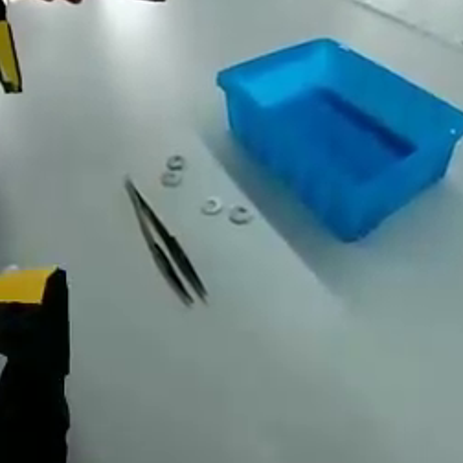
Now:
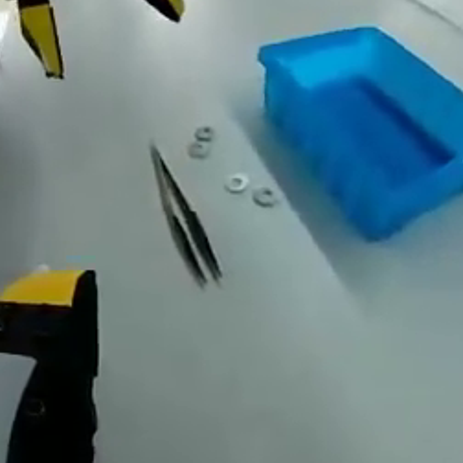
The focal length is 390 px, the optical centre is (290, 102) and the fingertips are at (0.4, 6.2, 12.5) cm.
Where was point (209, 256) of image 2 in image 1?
[192, 276]
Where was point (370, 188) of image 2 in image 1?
[341, 192]
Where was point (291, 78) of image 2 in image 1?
[250, 98]
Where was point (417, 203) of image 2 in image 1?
[389, 199]
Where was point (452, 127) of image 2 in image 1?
[413, 122]
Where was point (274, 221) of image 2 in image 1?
[251, 236]
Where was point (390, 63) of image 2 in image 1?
[347, 70]
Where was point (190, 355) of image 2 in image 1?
[184, 371]
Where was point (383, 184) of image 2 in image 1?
[352, 186]
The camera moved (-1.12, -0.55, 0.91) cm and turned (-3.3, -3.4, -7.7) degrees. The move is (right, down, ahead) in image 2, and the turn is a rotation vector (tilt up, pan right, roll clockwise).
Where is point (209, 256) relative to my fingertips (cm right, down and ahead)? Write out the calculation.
Match in image 1: (192, 276)
Lens distortion: too large to triangulate
Estimated depth ≈ 21.3 cm
Right of the camera ≈ -4.8 cm
Down from the camera ≈ 9.0 cm
Offset = (right, down, depth) - fingertips = (-4.8, 9.0, 21.3) - (0.4, 6.2, 12.5) = (-5.2, 2.8, 8.8) cm
Between the fingers? no
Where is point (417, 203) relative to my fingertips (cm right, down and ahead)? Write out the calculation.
Match in image 1: (389, 199)
Lens distortion: too large to triangulate
Estimated depth ≈ 22.0 cm
Right of the camera ≈ 7.7 cm
Down from the camera ≈ 6.0 cm
Offset = (right, down, depth) - fingertips = (7.7, 6.0, 22.0) - (0.4, 6.2, 12.5) = (7.3, -0.2, 9.5) cm
Between the fingers? no
